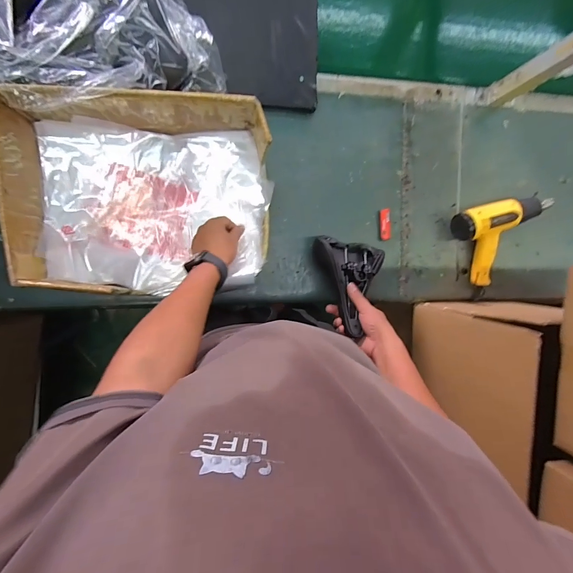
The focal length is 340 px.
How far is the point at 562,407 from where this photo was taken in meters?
0.545

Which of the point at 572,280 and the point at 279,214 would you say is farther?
the point at 279,214

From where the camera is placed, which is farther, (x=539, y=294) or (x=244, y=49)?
(x=539, y=294)

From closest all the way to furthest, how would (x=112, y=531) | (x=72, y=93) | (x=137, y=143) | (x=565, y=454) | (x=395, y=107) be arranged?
(x=112, y=531)
(x=72, y=93)
(x=565, y=454)
(x=137, y=143)
(x=395, y=107)

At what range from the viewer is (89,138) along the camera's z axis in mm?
620

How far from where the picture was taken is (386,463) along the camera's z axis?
23.6cm

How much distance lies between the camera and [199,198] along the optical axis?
0.683 m

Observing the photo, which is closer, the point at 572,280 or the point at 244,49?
the point at 572,280

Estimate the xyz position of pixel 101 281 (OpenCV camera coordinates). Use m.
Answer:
(-0.337, -0.008, 0.614)

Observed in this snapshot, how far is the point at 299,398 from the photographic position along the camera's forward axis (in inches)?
11.53

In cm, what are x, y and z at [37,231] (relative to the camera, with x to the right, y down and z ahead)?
(-42.7, -9.4, 57.5)

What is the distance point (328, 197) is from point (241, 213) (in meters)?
0.238

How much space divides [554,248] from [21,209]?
3.984ft

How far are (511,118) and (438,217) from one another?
30.8 cm

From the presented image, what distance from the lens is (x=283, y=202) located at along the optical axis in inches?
31.51

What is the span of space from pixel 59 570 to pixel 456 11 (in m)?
1.481

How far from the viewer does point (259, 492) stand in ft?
0.627

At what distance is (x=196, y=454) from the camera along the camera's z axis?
21.2 cm

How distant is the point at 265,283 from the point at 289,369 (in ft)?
1.482

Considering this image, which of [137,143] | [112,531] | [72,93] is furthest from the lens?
[137,143]

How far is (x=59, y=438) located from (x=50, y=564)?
5.14 inches

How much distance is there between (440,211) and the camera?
2.757 feet

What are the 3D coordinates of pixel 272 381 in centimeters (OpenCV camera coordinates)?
(-1.4, 9.1, 31.9)
